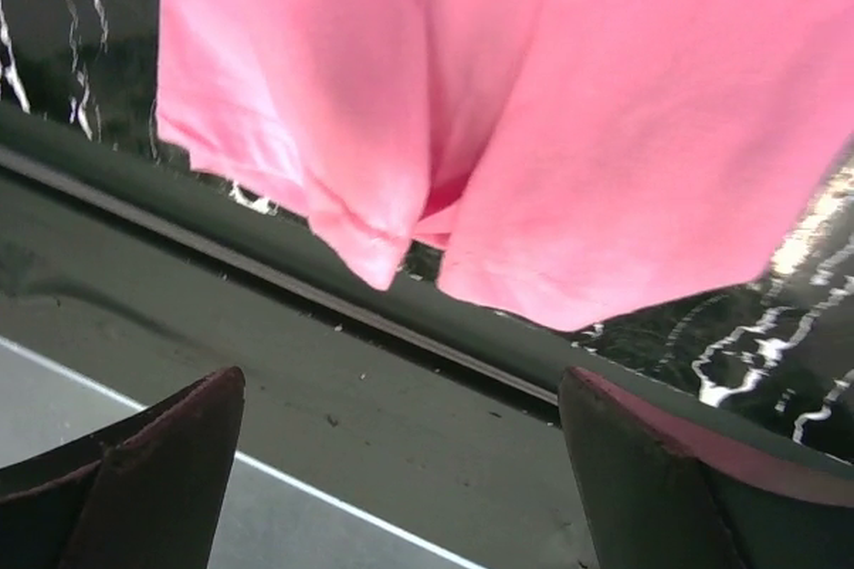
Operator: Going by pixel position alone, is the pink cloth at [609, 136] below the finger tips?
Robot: No
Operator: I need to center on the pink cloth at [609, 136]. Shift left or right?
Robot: Right
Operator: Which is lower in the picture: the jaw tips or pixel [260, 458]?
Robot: Pixel [260, 458]
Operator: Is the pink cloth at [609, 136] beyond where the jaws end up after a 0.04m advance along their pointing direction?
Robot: Yes
